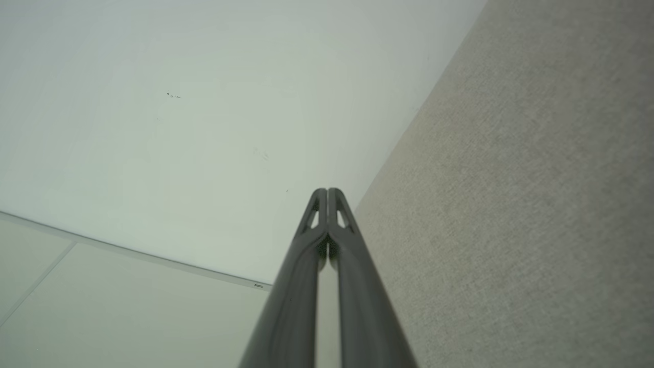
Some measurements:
**The surface at (500, 168) — depth? I need it in centimeters. Leave out the unit.**
19.9

**What's the depth to the surface at (593, 249)? I need it in centimeters. Leave out the unit.**
12.8

**The surface at (274, 74) — depth? I need it in centimeters. Leave out the unit.**
56.9

**Camera distance of the surface at (241, 124)? I need it in centimeters. Leave out the unit.**
65.5

**Which one is deeper in the image, the surface at (492, 325) or the surface at (156, 231)?**
surface at (156, 231)

**In this picture, how far from the camera is the surface at (214, 254)? I need it in centimeters. Leave out the unit.**
101.2

**What's the as-the-crow-flies distance from the surface at (500, 168) to the surface at (593, 249)? I need it in centimeters. Leave out the unit.**
8.6

**Please compute the straight-line distance between the surface at (241, 124) and the surface at (274, 74). I need it in centimeters. Leave out the unit.**
16.6

